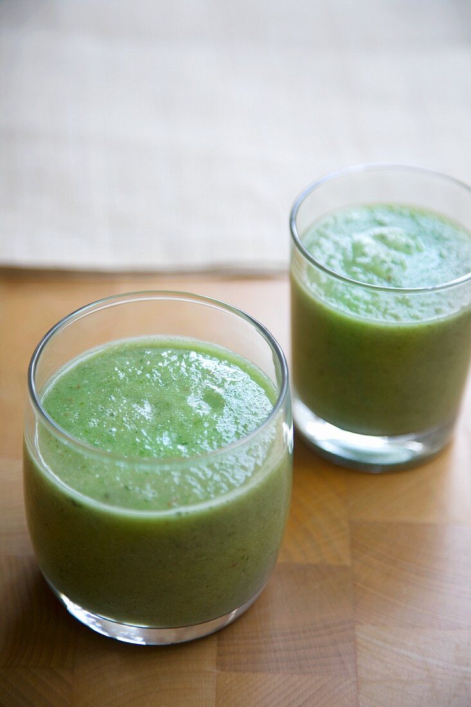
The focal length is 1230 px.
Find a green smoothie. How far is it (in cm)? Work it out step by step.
Location: (159, 482)
Opposite edges: (148, 624), (167, 340)
Size in pixels = √((167 − 148)² + (624 − 340)²) = 285 px
True size ≈ 8.7 cm
Depth = focal length × true size / size in pixels = 1230 × 8.7 / 285 = 37.5 cm
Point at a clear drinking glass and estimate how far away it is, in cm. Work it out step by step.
Location: (157, 544)
Opposite edges: (157, 643), (160, 292)
Size in pixels = √((160 − 157)² + (643 − 292)²) = 351 px
True size ≈ 10.7 cm
Depth = focal length × true size / size in pixels = 1230 × 10.7 / 351 = 37.5 cm
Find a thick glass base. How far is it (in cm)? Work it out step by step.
Location: (150, 631)
Opposite edges: (68, 610), (246, 610)
Size in pixels = 246 − 68 = 178 px
True size ≈ 5.8 cm
Depth = focal length × true size / size in pixels = 1230 × 5.8 / 178 = 40.1 cm
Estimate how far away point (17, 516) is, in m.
0.44
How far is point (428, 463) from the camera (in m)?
0.47
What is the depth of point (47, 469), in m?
0.37
